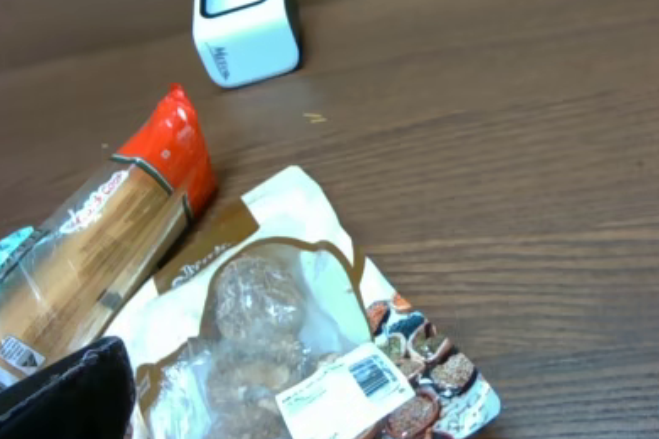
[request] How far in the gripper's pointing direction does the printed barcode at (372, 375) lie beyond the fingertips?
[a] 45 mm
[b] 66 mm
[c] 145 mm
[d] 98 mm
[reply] d
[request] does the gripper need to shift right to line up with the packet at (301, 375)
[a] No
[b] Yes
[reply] a
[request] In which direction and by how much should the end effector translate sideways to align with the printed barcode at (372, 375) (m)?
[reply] 0.010 m left
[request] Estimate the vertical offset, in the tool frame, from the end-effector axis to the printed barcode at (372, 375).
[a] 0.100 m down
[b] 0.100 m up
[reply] a
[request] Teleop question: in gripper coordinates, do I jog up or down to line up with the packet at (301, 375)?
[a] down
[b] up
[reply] a
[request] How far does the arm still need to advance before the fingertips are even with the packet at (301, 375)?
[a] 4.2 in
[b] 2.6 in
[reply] a
